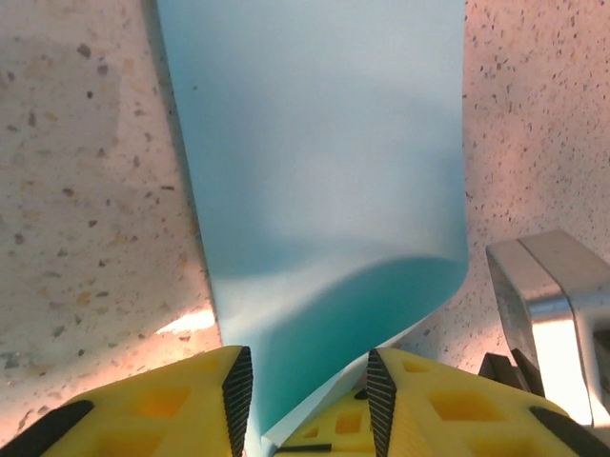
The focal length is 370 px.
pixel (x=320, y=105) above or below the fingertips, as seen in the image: above
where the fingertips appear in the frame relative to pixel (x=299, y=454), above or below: above
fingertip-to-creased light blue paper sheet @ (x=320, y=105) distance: 7 cm
